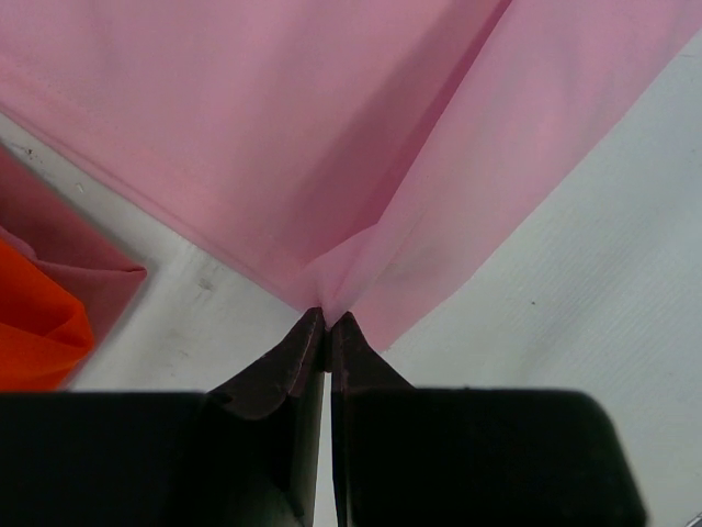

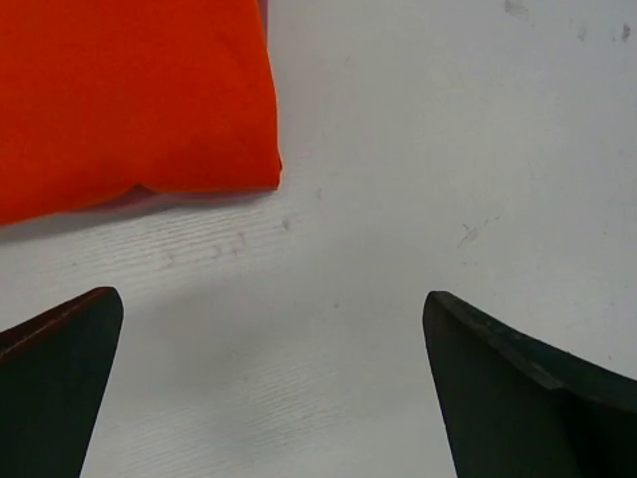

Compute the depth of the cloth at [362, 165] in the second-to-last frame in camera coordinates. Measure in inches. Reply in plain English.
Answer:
I'd say 6.8 in.
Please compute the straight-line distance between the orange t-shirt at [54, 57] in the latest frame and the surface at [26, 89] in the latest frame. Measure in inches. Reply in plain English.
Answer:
I get 0.8 in.
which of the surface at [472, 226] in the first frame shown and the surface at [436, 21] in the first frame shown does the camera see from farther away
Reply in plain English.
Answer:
The surface at [472, 226] in the first frame shown, I'd say.
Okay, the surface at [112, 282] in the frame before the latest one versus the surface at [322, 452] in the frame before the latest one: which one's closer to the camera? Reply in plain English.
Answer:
The surface at [322, 452] in the frame before the latest one is closer to the camera.
